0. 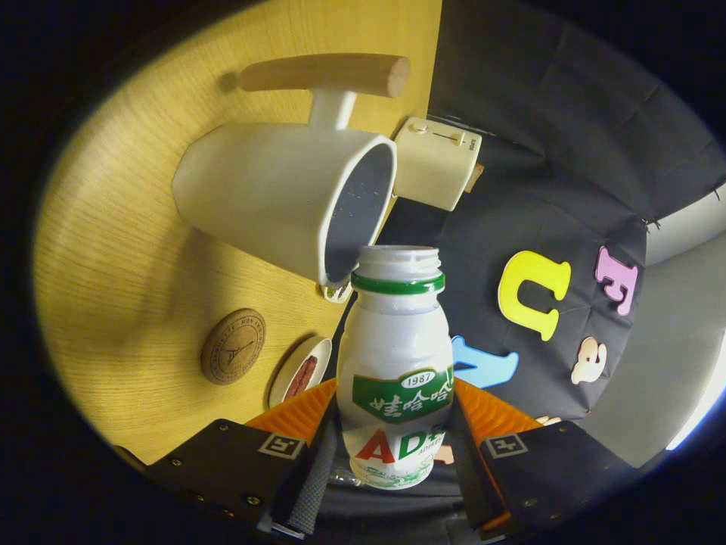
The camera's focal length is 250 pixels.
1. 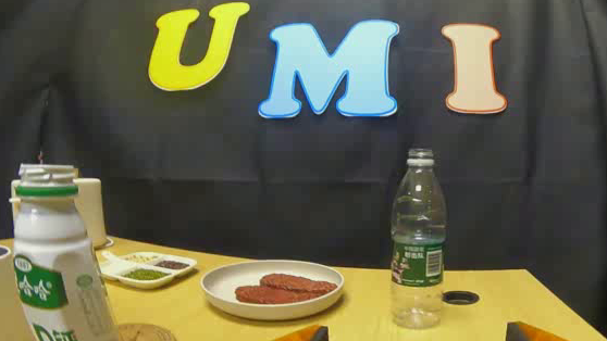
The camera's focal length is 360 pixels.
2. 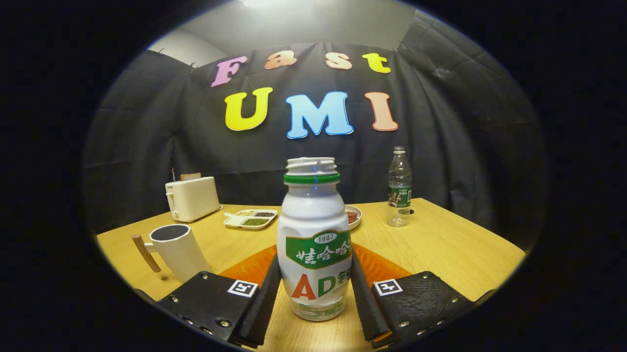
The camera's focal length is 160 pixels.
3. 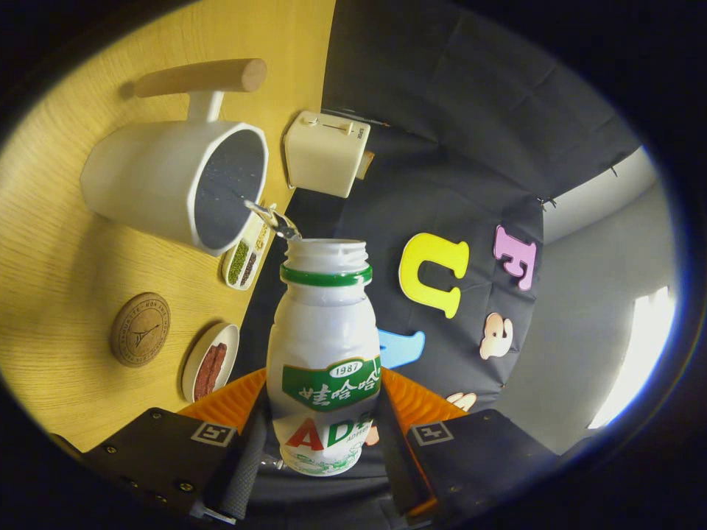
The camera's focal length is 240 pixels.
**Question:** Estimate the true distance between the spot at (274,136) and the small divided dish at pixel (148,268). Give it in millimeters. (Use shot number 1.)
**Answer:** 461 mm

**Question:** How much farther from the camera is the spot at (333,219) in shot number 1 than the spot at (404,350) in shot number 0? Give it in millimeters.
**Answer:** 718 mm

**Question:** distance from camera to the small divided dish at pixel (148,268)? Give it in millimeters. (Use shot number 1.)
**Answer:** 550 mm

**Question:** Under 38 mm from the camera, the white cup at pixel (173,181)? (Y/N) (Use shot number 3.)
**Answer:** N

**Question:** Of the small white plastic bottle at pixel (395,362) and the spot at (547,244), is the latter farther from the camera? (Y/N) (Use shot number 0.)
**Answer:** Y

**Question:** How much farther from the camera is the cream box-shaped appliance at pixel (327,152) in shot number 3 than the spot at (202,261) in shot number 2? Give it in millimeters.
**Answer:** 259 mm

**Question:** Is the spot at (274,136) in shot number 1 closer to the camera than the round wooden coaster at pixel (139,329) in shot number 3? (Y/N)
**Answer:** N

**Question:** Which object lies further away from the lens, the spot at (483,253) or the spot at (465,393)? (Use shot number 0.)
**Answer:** the spot at (483,253)

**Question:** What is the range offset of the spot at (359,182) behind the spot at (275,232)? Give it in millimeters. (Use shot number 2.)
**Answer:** 408 mm

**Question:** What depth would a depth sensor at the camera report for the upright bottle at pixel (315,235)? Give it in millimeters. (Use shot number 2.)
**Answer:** 91 mm

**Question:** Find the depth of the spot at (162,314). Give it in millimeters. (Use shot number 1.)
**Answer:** 394 mm

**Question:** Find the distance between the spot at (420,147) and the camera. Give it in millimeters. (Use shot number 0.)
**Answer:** 407 mm

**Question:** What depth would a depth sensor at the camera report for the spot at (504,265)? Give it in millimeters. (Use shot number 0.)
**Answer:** 749 mm

